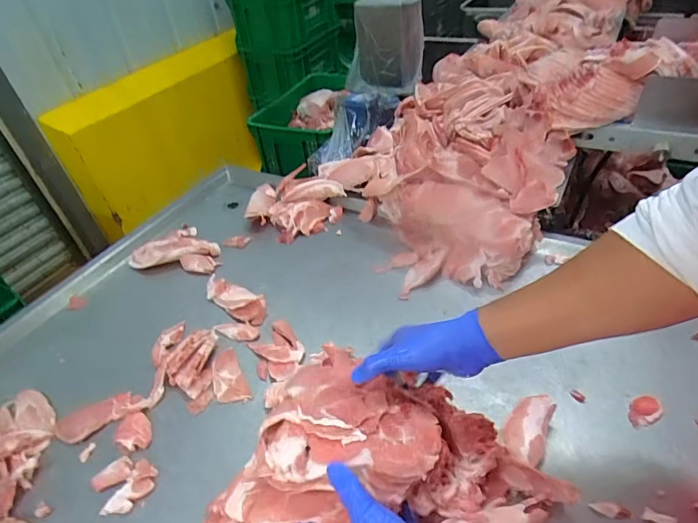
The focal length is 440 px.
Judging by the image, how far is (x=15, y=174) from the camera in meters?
1.81

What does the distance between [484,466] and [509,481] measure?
5.6 centimetres

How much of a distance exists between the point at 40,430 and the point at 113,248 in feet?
1.33

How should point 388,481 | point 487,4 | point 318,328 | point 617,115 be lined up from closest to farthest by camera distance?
1. point 388,481
2. point 318,328
3. point 617,115
4. point 487,4

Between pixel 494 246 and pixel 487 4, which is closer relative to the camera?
pixel 494 246

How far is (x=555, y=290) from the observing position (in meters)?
0.43

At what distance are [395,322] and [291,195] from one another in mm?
422

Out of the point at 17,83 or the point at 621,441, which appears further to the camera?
the point at 17,83

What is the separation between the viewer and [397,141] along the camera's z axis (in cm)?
108.9

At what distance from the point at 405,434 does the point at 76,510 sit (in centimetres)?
44.2

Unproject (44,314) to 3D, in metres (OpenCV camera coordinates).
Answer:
(-0.563, 0.098, 0.825)

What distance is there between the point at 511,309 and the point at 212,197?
846 mm

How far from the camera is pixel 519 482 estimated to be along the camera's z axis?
525 millimetres

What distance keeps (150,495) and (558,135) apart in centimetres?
93.3

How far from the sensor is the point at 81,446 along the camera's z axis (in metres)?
0.63

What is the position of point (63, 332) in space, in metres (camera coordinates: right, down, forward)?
(-0.540, 0.134, 0.844)

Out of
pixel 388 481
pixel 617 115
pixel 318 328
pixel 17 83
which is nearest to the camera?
pixel 388 481

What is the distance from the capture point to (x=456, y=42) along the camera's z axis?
7.063 feet

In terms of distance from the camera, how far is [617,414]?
591 mm

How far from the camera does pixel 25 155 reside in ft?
5.85

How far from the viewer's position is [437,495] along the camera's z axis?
47.6 cm

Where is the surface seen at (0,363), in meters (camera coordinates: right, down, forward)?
(-0.598, 0.175, 0.768)

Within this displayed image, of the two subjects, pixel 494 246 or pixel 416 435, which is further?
pixel 494 246
